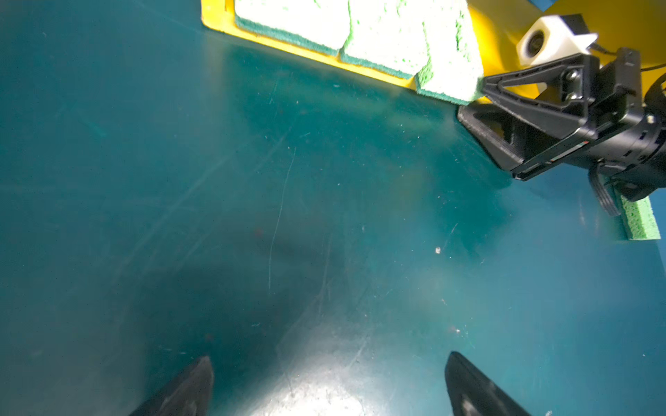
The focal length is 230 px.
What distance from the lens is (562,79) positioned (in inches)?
7.48

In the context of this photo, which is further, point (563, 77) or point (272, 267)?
point (563, 77)

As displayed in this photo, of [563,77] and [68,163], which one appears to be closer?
[68,163]

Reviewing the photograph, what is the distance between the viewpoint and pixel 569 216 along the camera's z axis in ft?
1.012

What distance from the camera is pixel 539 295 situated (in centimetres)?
24.7

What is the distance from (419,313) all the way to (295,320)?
97 mm

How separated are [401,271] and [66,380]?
0.181 m

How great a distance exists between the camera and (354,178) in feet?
0.559

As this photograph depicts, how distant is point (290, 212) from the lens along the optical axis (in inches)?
5.71

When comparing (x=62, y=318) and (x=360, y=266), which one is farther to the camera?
(x=360, y=266)

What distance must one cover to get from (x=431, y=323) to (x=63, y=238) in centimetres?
21.7

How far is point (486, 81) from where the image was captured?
19.7 centimetres

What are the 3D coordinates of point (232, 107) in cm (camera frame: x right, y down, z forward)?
(-5.8, -6.6, 14.1)

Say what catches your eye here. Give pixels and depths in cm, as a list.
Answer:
- mat [324,216]: 15.5 cm

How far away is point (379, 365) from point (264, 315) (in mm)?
83

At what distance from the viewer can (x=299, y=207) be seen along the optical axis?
0.486 feet

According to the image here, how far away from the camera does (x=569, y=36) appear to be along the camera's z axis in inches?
8.44

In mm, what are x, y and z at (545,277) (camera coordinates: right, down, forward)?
(240, 55, 258)
